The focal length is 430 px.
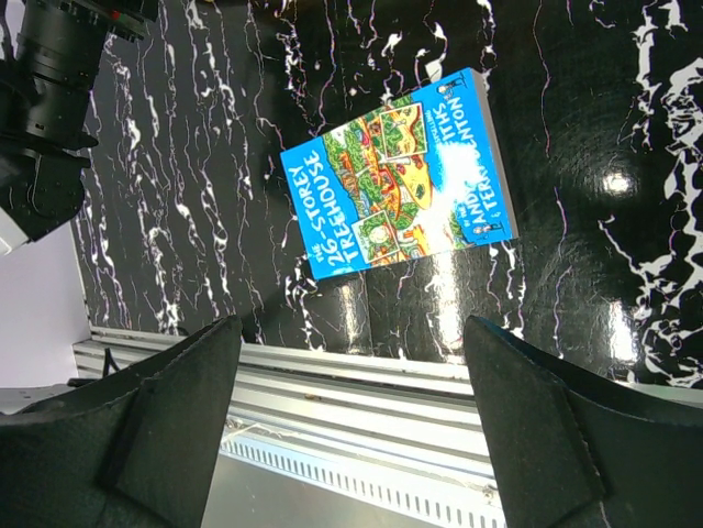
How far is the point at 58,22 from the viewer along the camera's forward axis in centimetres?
33.3

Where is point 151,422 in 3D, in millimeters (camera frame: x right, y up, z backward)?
(-41, -31, -85)

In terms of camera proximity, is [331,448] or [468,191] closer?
[468,191]

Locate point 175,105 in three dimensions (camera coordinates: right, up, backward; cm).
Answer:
(-22.5, 20.3, -53.1)

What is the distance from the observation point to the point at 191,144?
52.8 cm

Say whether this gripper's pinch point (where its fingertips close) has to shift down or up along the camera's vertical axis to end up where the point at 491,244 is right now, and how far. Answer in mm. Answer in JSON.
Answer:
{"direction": "up", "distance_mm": 39}

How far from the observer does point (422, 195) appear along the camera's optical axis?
13.87 inches

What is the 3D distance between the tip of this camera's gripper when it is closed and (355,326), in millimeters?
296

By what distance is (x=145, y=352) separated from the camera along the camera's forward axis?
2.230ft

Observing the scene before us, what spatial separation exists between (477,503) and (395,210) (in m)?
0.28

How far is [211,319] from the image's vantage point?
1.868 ft

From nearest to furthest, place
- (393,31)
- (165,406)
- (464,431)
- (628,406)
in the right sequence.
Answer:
(628,406) < (165,406) < (393,31) < (464,431)

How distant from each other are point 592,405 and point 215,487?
2.247ft

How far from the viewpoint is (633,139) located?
0.29 m

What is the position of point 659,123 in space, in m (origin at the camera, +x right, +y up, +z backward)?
(0.199, 0.095, -0.278)

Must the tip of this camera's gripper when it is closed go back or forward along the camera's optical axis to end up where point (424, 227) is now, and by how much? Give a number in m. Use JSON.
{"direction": "forward", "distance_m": 0.208}

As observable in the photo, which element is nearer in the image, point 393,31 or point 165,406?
point 165,406

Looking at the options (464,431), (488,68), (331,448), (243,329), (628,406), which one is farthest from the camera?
(243,329)

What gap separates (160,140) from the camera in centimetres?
55.9

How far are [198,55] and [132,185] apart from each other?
0.22 m

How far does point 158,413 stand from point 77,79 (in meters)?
0.38

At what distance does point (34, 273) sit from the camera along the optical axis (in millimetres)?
761

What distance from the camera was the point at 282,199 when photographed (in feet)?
1.52

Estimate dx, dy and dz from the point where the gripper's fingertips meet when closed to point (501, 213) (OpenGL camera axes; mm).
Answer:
(110, 60, -171)

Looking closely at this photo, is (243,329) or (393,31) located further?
(243,329)

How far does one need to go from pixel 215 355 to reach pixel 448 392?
31.9cm

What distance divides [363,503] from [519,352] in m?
0.45
